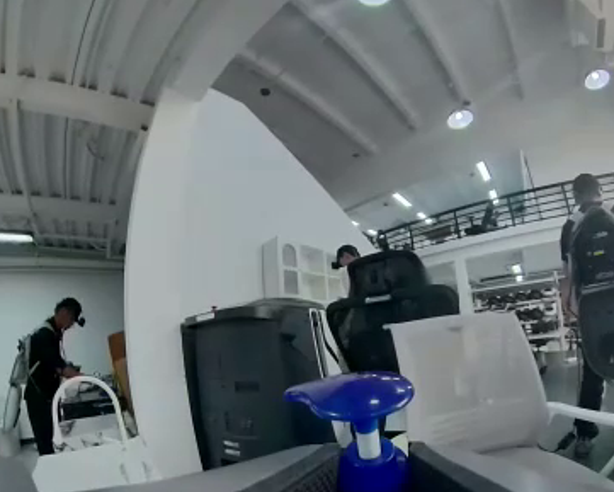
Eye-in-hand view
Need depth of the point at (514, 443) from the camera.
446 mm
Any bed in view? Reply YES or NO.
NO
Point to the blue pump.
(364, 457)
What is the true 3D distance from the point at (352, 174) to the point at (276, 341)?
6532 mm
